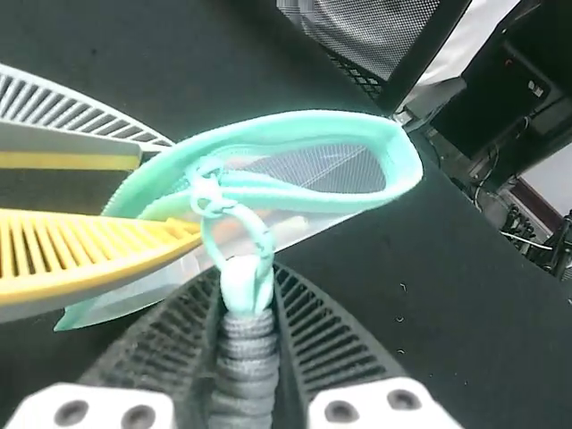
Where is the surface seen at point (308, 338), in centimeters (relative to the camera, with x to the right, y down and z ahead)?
(0.7, 3.0, 9.5)

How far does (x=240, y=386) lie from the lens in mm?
104

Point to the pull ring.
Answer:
(233, 236)

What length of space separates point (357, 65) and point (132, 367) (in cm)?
74.7

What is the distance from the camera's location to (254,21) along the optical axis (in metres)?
0.520

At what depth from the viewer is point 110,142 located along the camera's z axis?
0.136 metres

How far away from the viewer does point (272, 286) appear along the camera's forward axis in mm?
116

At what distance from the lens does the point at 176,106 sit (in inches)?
16.15

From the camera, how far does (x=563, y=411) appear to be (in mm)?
379

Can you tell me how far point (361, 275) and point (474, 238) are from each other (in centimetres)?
15.8

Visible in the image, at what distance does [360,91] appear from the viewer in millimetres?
520

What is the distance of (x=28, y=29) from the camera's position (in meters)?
0.402

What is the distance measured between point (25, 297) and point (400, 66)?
2.345 feet

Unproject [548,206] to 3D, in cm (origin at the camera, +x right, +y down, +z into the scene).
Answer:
(120.3, -1.8, 183.4)

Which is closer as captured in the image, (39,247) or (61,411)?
(61,411)

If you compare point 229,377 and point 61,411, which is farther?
point 229,377

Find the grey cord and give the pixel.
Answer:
(247,349)

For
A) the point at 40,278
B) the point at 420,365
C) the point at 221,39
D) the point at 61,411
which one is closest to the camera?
the point at 61,411

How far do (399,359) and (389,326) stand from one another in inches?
1.11
